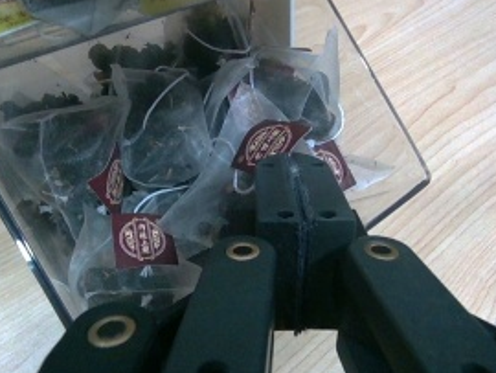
Prompt: width of the maroon label seen at (144, 247)?
Response: 1.8 centimetres

